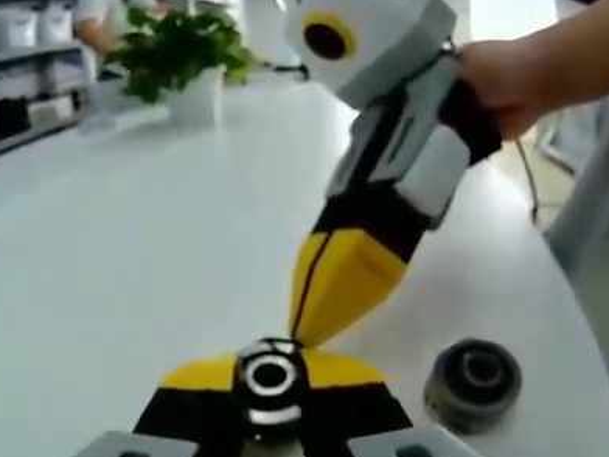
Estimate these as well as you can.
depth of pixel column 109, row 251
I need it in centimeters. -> 23.1 cm.
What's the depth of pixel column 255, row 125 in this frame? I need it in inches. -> 26.0 in.
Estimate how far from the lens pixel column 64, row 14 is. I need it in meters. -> 1.442 m.
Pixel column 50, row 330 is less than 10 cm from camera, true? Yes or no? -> No.
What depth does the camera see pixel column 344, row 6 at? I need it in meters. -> 0.124 m.
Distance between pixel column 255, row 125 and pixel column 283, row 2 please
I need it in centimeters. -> 154.8 cm.
